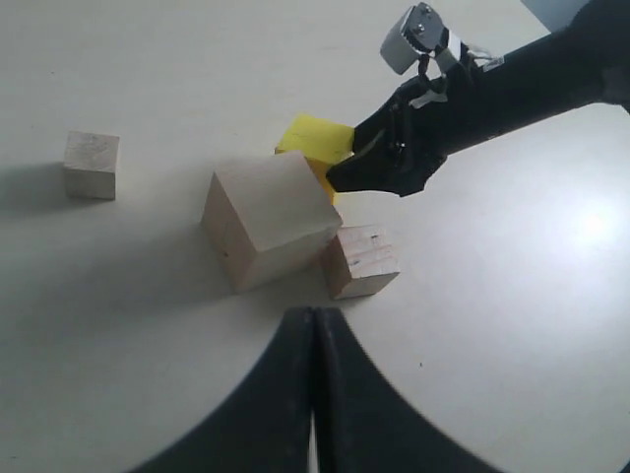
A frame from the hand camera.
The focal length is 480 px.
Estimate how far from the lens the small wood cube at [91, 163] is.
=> Around 39 cm
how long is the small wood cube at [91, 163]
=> Around 5 cm
